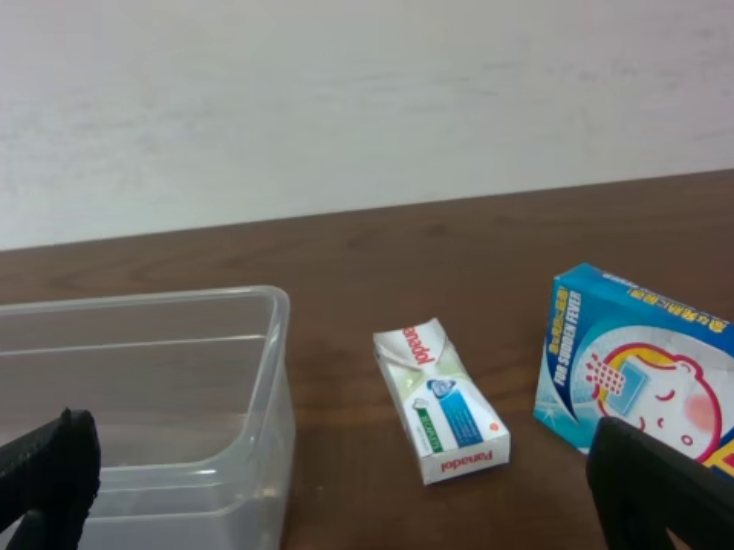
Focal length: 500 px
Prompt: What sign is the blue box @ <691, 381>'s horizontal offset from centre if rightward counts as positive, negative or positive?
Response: positive

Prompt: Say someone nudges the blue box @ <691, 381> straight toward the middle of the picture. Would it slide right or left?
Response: left

